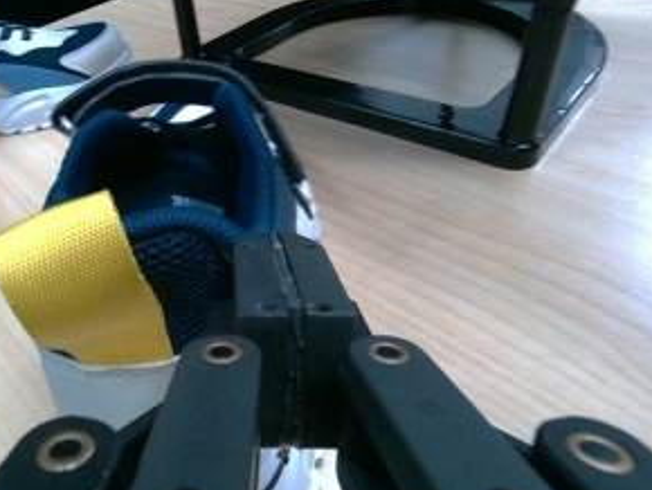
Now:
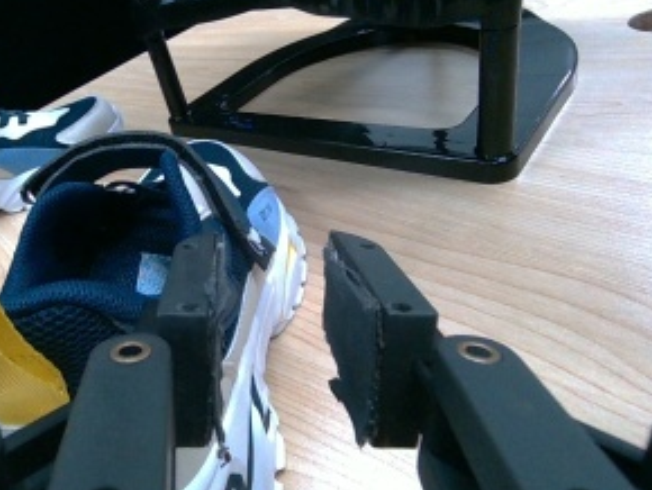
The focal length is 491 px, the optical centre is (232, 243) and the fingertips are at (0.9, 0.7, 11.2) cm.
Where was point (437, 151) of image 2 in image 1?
[459, 129]
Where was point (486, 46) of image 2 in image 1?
[536, 25]
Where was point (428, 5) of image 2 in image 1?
out of view
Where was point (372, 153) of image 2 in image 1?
[391, 123]
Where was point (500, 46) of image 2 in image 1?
[550, 27]
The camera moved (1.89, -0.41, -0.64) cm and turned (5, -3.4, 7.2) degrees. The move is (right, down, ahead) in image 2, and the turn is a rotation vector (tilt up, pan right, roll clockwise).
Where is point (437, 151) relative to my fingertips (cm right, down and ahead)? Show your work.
In image 1: (459, 129)
Lens distortion: small
With the camera's turn undone = (459, 129) rotated by (-5, 3.4, -7.2) degrees = (477, 141)
Parallax in x = 477 − 437 = 40 px
Pixels from centre = 477 − 232 = 245 px
Depth = (focal length × move right − pixels from centre × move ahead) ÷ parallax = (491 × 1.89 − 245 × (-0.64)) ÷ 40 = (927.99 − (-156.8)) ÷ 40 = 1084.79 ÷ 40 = 27.1 cm
Right of the camera = (x − centre x) × depth ÷ focal length = (437 − 232) × 27.1 ÷ 491 = 11.3 cm
Down from the camera = (y − centre y) × depth ÷ focal length = (151 − 243) × 27.1 ÷ 491 = -5.1 cm
From the fingertips = (right, down, depth) − fingertips = (11.3, -5.1, 27.1) − (0.9, 0.7, 11.2) = (10.4, -5.8, 15.9) cm
Between the fingers? no
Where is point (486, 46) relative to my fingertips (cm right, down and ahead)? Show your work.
In image 1: (536, 25)
Lens distortion: small
With the camera's turn undone = (536, 25) rotated by (-5, 3.4, -7.2) degrees = (538, 30)
Parallax in x = 538 − 486 = 52 px
Pixels from centre = 538 − 232 = 306 px
Depth = (focal length × move right − pixels from centre × move ahead) ÷ parallax = (491 × 1.89 − 306 × (-0.64)) ÷ 52 = (927.99 − (-195.84)) ÷ 52 = 1123.83 ÷ 52 = 21.6 cm
Right of the camera ≈ 11.4 cm
Down from the camera ≈ -8.8 cm
From the fingertips = (right, down, depth) − fingertips = (11.4, -8.8, 21.6) − (0.9, 0.7, 11.2) = (10.5, -9.5, 10.4) cm
Between the fingers? no
